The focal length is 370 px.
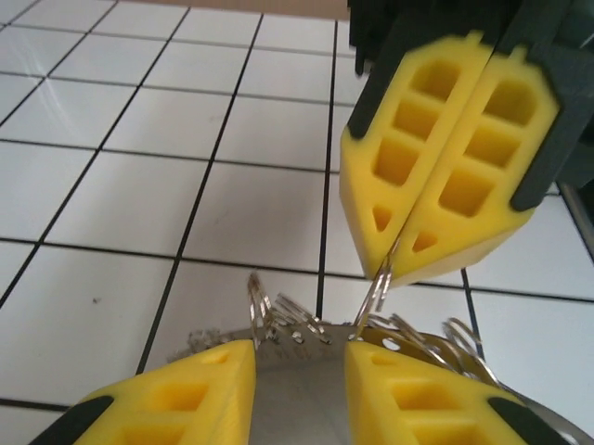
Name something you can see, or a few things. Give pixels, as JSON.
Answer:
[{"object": "flat grey metal band", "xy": [299, 408]}]

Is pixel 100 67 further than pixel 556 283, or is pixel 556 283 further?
pixel 100 67

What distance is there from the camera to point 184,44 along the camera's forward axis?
437 mm

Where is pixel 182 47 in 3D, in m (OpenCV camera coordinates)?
(-0.133, -0.209, 0.431)

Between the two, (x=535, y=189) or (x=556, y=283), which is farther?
(x=556, y=283)

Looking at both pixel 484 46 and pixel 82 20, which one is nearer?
pixel 484 46

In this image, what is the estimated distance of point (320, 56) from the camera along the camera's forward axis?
434mm

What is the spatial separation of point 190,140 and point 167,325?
0.574ft

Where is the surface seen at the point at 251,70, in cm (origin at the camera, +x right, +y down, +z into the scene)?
(-4.8, -17.1, 40.7)

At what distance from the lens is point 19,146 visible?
0.32 metres

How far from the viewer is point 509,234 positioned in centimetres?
8.9

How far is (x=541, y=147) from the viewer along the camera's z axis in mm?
85

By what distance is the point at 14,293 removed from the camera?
0.23m

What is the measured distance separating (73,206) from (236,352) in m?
0.26

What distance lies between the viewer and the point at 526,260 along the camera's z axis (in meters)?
0.27

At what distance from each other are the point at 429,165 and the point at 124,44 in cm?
45.8

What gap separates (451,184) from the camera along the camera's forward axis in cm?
9.4

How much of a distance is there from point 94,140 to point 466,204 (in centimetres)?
32.8
